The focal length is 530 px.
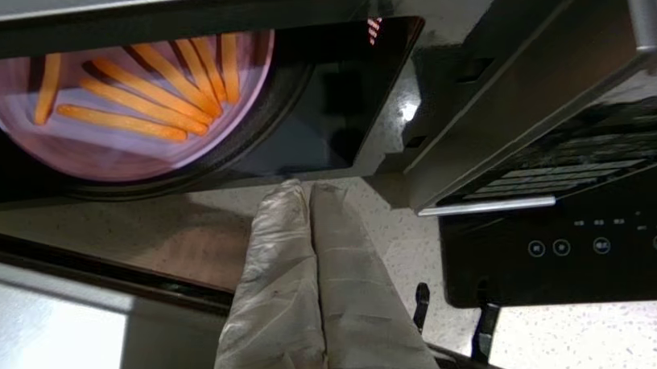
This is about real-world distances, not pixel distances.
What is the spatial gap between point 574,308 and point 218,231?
10.53 inches

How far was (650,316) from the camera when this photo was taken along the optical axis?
16.13 inches

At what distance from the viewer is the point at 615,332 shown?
1.330 ft

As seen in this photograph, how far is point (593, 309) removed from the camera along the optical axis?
15.97 inches

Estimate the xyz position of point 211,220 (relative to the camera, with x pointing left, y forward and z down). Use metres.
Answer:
(0.089, 0.386, 0.027)

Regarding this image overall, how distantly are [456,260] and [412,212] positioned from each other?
4.8 centimetres

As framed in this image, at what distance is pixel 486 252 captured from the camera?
1.306ft

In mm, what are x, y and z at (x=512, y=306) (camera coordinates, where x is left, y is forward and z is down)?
(-131, 394, 89)

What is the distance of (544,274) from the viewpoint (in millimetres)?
397

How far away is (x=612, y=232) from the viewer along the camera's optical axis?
1.328 feet

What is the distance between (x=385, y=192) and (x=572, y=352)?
0.179 meters

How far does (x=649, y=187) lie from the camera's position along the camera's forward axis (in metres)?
0.412

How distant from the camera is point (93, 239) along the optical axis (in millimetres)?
373

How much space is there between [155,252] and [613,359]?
13.56 inches

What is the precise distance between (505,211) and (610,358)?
0.136m

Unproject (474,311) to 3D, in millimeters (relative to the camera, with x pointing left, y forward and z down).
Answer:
(-104, 394, 93)

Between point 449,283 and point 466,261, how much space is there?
2.0cm

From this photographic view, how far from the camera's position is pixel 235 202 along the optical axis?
0.390 metres
